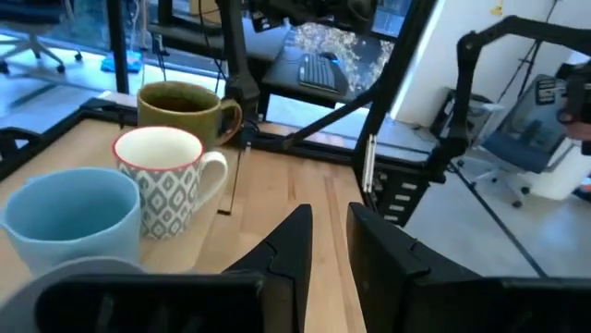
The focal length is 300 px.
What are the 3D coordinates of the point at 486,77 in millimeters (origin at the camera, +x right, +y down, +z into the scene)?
(1970, -963, 3101)

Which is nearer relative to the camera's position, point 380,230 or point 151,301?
point 151,301

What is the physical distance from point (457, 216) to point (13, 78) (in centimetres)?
388.1

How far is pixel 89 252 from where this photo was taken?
8.62 inches

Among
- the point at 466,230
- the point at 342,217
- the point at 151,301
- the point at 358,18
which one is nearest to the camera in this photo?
the point at 151,301

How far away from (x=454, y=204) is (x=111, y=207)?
2453 mm

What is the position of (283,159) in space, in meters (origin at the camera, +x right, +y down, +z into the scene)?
(-0.041, -0.026, 0.812)

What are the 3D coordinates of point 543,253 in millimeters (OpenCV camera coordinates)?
(1705, 587, 2054)

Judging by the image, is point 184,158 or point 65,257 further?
point 184,158

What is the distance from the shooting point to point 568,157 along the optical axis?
8.903 feet

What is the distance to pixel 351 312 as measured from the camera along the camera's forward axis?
1.570 feet

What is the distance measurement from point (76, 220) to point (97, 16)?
3.96 m

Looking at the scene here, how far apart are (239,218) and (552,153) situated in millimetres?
3078

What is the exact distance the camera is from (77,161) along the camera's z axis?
0.61 meters

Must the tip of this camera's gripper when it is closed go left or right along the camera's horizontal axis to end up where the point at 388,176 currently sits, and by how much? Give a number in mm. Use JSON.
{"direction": "right", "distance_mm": 252}

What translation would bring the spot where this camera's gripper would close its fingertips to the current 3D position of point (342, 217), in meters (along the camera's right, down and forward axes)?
(0.088, 0.089, 0.557)

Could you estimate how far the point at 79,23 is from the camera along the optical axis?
10.671 feet

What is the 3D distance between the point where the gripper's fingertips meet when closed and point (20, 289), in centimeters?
20.1

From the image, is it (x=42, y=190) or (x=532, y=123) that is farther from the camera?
(x=532, y=123)

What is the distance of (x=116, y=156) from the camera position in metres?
0.27

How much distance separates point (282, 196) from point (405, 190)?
415 millimetres

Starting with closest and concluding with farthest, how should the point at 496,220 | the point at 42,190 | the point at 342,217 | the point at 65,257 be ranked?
the point at 65,257 < the point at 42,190 < the point at 342,217 < the point at 496,220

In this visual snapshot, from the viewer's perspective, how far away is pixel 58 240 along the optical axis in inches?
10.40

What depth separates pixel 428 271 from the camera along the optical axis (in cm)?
6.1

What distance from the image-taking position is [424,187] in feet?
2.90

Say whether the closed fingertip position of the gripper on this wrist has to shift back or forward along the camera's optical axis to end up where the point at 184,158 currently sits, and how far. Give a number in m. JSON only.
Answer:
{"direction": "forward", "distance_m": 0.196}

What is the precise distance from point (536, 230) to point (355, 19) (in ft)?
8.54
